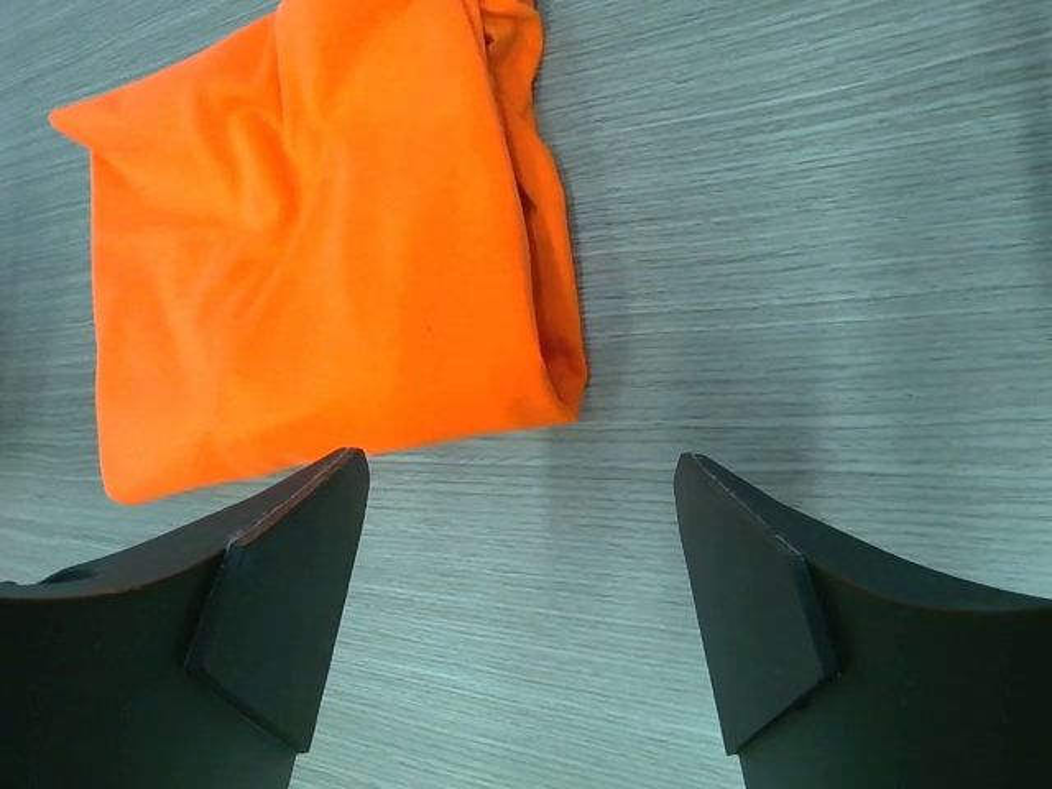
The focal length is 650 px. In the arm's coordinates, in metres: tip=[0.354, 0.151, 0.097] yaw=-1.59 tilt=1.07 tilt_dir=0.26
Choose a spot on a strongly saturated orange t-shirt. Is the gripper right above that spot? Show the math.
Strongly saturated orange t-shirt: pixel (334, 263)
Going straight down, the gripper lands at: (627, 473)
Offset right in the image ≈ -0.099 m
Offset up in the image ≈ 0.077 m
Image right, in the arm's axes = (cos(yaw), sin(yaw)) = (cos(-1.59), sin(-1.59)) = (-0.019, -1.000)
Image up, in the arm's axes = (-sin(yaw), cos(yaw)) = (1.000, -0.019)
Move = offset right × image right + offset up × image up = -0.099 × (-0.019, -1.000) + 0.077 × (1.000, -0.019) = (0.079, 0.098) m
Target = tip + move = (0.354, 0.151) + (0.079, 0.098) = (0.433, 0.249) m
Length of the move = √(0.079² + 0.098²) = 0.126 m
Lined up (within 0.02 m)? 0.126 ≥ 0.02, so no
